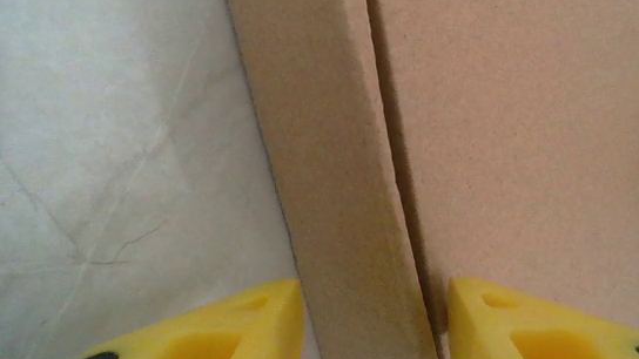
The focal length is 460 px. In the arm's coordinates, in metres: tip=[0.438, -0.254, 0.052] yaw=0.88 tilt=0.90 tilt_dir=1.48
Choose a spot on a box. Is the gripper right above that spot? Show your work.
Box: pixel (455, 12)
Where the gripper would land: (373, 302)
Offset right in the image ≈ 0.009 m
Offset up in the image ≈ 0.058 m
Image right, in the arm's axes = (cos(yaw), sin(yaw)) = (cos(0.88), sin(0.88)) = (0.637, 0.771)
Image up, in the arm's axes = (-sin(yaw), cos(yaw)) = (-0.771, 0.637)
Move = offset right · image right + offset up · image up = 0.009 · (0.637, 0.771) + 0.058 · (-0.771, 0.637) = (-0.039, 0.044) m
New position = tip + move = (0.438, -0.254) + (-0.039, 0.044) = (0.399, -0.210) m
Length of the move = √((-0.039)² + 0.044²) = 0.059 m
Lined up (within 0.02 m)? 0.059 ≥ 0.02, so no
